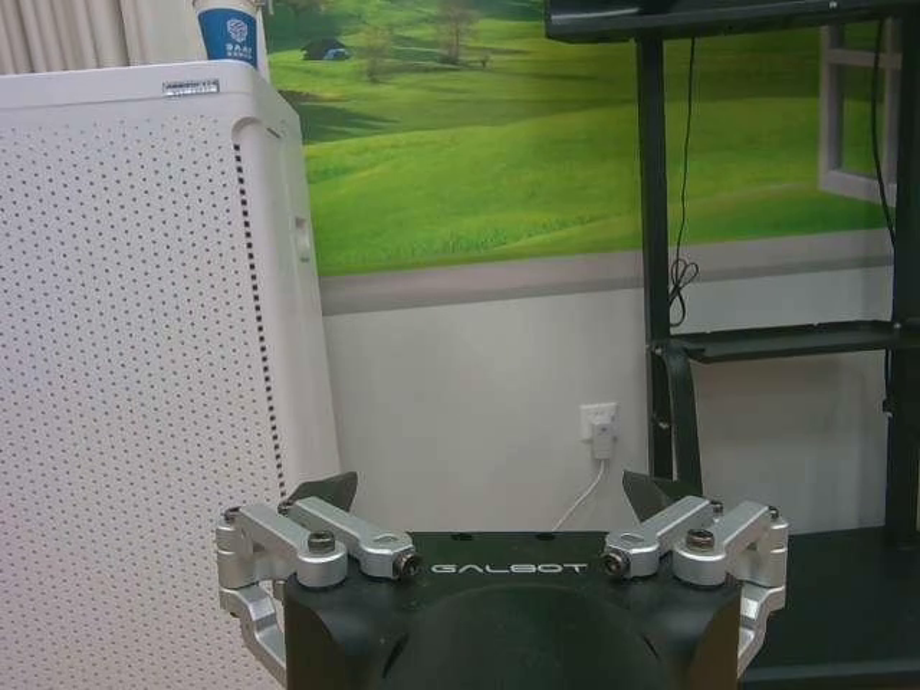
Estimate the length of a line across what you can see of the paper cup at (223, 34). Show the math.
Physical span ~ 7.1 cm
Opposite edges: (203, 34), (256, 34)
Apparent span = 256 - 203 = 53 px
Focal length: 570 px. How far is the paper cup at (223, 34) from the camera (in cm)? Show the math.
Distance from the camera = focal length * physical span / apparent span = 570 * 7.1 / 53 = 76.4 cm
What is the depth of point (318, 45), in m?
1.15
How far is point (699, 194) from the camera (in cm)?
122.8
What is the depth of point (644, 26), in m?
0.95
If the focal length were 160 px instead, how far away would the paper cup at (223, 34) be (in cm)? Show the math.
Distance from the camera = focal length * physical span / apparent span = 160 * 7.1 / 53 = 21.4 cm
